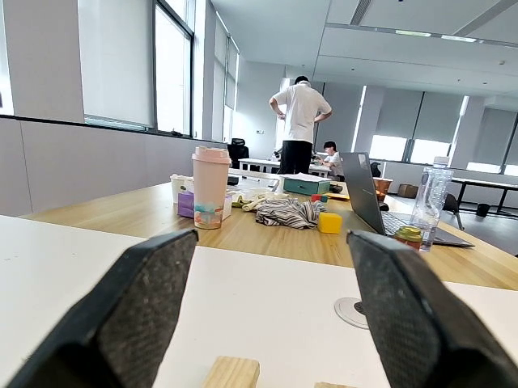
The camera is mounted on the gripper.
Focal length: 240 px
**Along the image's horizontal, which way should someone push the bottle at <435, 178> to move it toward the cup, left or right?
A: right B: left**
B

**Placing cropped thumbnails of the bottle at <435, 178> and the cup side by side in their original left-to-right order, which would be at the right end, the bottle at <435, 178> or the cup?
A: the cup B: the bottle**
B

